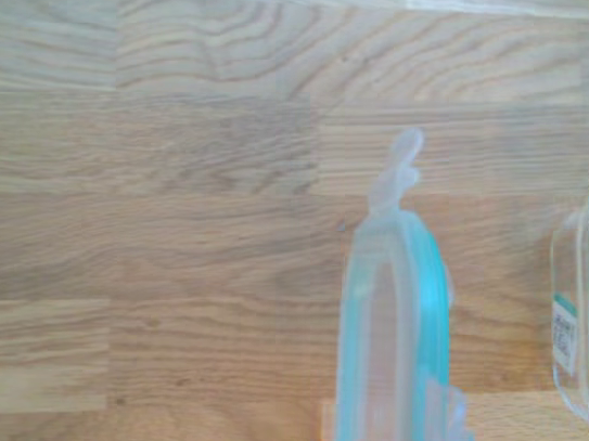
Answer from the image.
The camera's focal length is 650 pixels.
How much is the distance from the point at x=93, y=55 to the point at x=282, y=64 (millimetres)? Best guess: 94 mm.
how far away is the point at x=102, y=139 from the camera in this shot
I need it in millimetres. It's 314 mm away.
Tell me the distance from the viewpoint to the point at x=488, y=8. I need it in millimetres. Maybe 361 mm.
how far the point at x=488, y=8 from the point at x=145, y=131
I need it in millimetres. I'd say 199 mm.
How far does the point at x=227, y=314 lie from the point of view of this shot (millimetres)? 314 mm, roughly.
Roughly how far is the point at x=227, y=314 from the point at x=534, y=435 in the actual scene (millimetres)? Close to 166 mm.
